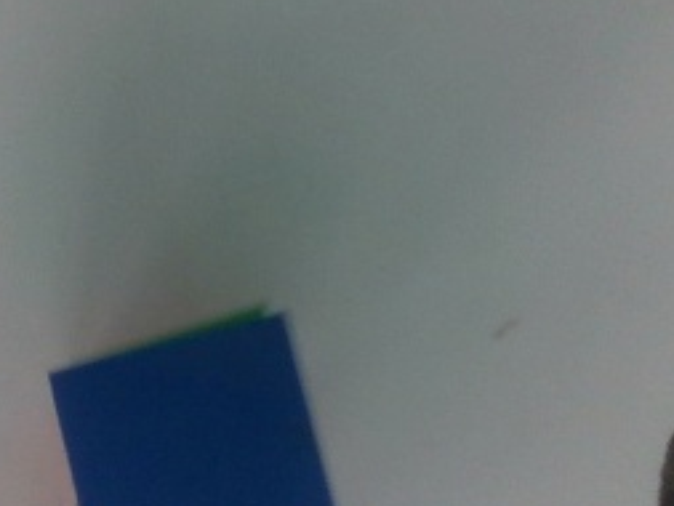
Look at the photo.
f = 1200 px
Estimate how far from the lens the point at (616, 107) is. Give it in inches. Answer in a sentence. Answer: The camera is separated from the point at (616, 107) by 17 inches.
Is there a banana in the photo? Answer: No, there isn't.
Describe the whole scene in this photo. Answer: A flat, dark blue square-cornered object sits at the lower left on a plain, pale grey surface, with a thin strip of green showing along its top edge. The surface is mostly empty apart from a small faint mark toward the right. A bit of something dark is just visible at the lower right edge.
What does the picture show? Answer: It shows a dark blue square-cornered object with a sliver of green behind it on a plain, pale grey surface.
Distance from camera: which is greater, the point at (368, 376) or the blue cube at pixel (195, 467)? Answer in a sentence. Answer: Of the point at (368, 376) and the blue cube at pixel (195, 467), the more remote from the camera is the point at (368, 376).
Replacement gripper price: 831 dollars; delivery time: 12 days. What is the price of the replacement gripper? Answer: The replacement gripper costs 831 dollars.
